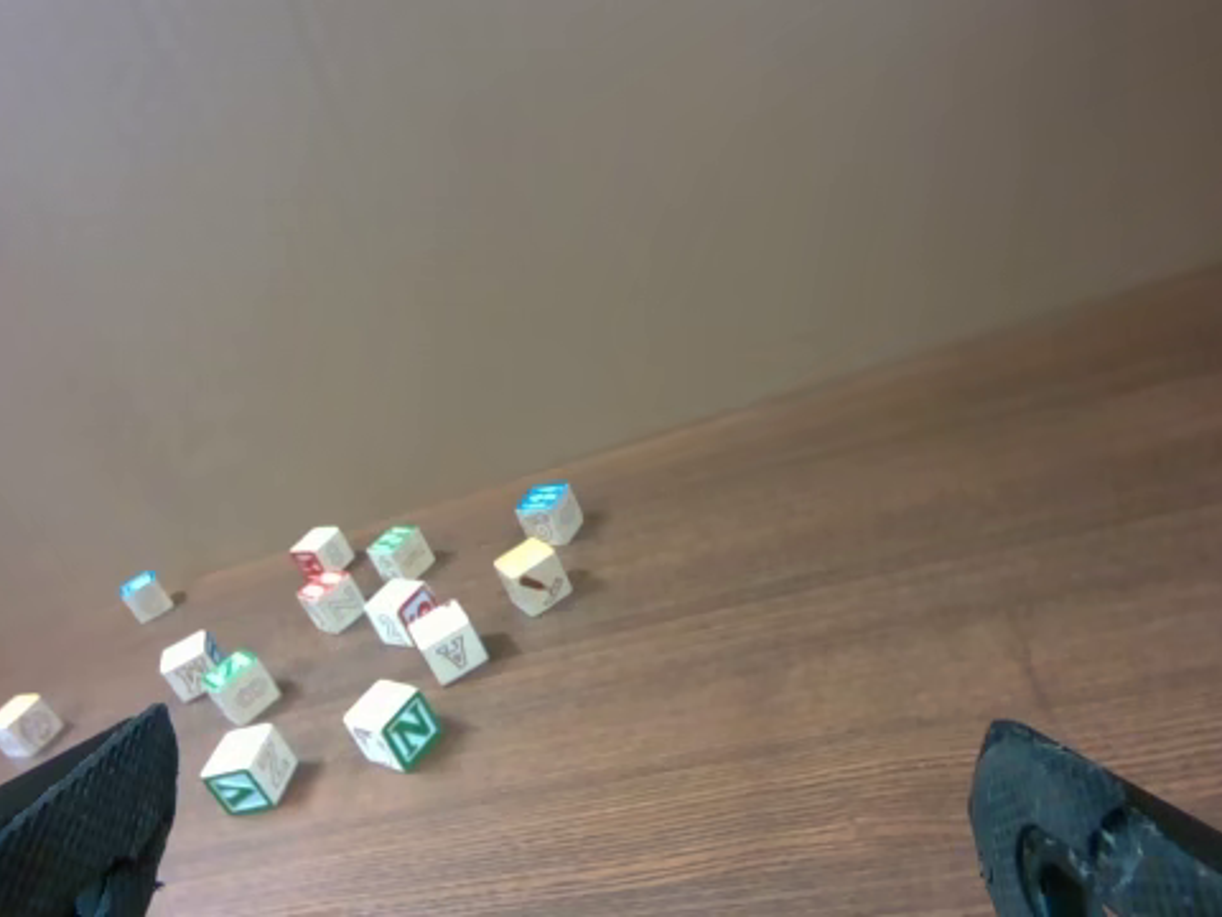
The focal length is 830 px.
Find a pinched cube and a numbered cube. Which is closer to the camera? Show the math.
Pinched cube: pixel (528, 569), depth ≈ 47.1 cm
Numbered cube: pixel (393, 724), depth ≈ 40.2 cm
Comparison: 40.2 < 47.1
Answer: numbered cube
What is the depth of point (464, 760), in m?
0.39
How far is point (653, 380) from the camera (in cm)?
61.7
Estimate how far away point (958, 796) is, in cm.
28.2
